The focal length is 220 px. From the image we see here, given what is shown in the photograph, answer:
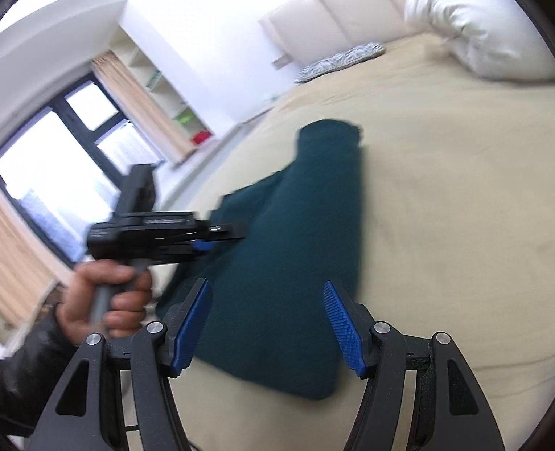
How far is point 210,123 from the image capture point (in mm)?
1942

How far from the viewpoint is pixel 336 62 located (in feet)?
3.40

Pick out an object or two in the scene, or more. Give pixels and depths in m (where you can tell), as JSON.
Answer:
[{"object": "bed", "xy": [454, 210], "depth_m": 0.160}, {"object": "window", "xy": [55, 156]}]

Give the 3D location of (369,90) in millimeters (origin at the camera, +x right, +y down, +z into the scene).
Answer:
(270, -385, 518)

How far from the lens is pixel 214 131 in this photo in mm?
1993

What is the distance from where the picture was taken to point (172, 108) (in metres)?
2.02

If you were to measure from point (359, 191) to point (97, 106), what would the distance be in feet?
8.97

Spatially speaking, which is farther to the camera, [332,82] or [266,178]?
[332,82]

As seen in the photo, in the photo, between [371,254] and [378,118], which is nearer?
[371,254]

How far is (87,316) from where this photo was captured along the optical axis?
0.16 meters

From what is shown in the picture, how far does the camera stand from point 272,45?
56.62 inches

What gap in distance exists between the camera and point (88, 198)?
5.349 feet

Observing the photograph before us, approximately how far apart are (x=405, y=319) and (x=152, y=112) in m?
2.58

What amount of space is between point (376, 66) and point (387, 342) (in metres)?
1.06

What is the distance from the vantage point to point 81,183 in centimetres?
156.1

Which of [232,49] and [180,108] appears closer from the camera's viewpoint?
[232,49]

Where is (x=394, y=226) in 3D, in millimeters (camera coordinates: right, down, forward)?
(111, 1, 192)

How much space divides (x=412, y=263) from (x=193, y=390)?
0.23 m
